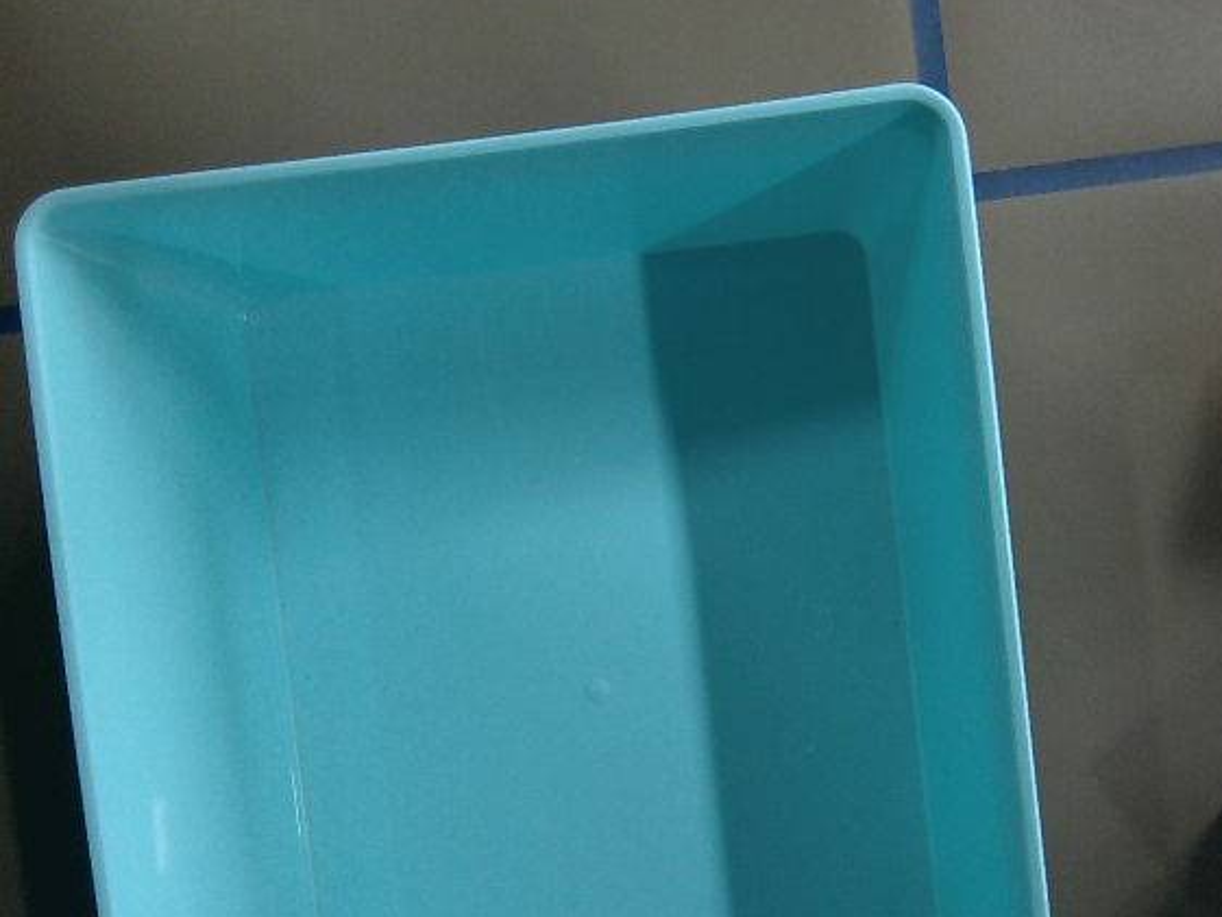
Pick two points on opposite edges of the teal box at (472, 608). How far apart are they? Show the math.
Actual span: about 24.5 cm
Edge pixels: (65, 652), (1007, 552)
Apparent span = sqrt((1007 - 65)^2 + (652 - 552)^2) = 947 px
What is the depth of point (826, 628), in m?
0.357
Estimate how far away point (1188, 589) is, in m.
0.355
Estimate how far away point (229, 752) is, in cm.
32.9
